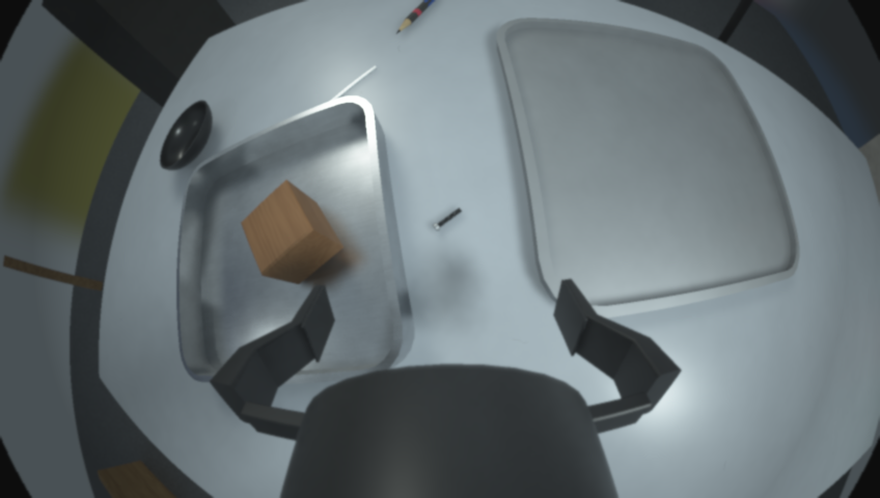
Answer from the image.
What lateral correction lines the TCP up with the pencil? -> left 0.028 metres
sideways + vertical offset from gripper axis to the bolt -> right 0.003 metres / up 0.006 metres
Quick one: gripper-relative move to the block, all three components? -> left 0.093 metres / up 0.014 metres / forward 0.045 metres
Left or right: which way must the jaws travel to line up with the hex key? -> left
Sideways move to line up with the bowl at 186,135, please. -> left 0.341 metres
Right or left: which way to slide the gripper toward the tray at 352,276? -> left
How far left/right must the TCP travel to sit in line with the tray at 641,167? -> right 0.160 metres
